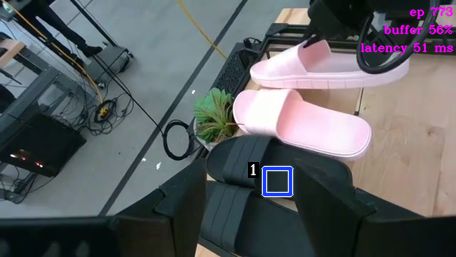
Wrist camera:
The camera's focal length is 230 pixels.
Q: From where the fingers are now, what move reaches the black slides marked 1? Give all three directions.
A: Roughly 63 millimeters right, 142 millimeters down and 214 millimeters forward.
